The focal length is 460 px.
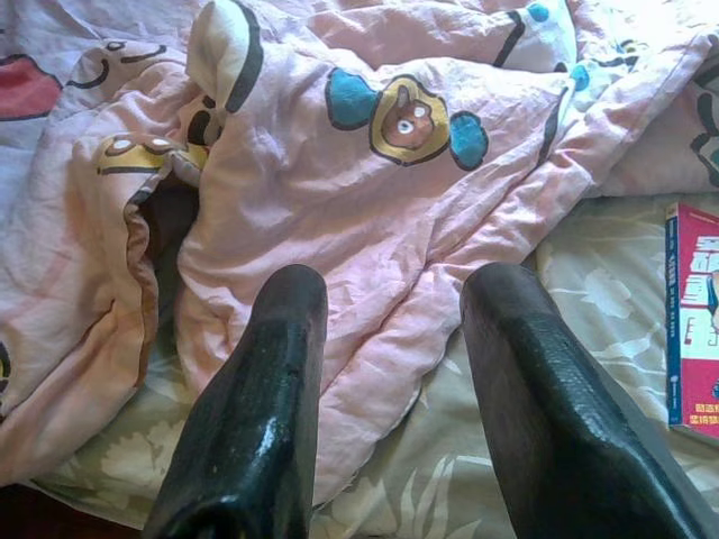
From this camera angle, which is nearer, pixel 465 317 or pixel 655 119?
pixel 465 317

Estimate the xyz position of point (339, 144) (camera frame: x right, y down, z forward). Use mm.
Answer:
(-10, -69, 247)

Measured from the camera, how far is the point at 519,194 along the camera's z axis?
0.26 metres

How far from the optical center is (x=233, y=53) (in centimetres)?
22.5

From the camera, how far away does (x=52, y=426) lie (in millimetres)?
220

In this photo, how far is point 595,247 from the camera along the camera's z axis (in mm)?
278

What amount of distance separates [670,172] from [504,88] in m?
0.13

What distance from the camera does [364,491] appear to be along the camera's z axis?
228mm

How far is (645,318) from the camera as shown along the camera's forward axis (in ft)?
0.84

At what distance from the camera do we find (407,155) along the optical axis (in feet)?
0.85

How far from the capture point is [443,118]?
26.4 cm

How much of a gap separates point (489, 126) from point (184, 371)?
22.0cm

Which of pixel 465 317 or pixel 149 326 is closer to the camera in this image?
pixel 465 317

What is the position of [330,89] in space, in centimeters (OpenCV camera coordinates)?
(-1.5, -9.9, 24.5)

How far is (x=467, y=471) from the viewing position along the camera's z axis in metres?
0.23

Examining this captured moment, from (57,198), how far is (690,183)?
0.39 m

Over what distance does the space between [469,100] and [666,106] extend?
117 millimetres

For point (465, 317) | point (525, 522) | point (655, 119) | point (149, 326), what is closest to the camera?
point (525, 522)

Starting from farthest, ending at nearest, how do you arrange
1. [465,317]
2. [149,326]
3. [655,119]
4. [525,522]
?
[655,119] > [149,326] > [465,317] > [525,522]

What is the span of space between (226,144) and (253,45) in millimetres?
54

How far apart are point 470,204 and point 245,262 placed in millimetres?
129

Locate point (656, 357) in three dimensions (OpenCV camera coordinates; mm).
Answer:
(164, 47, 247)
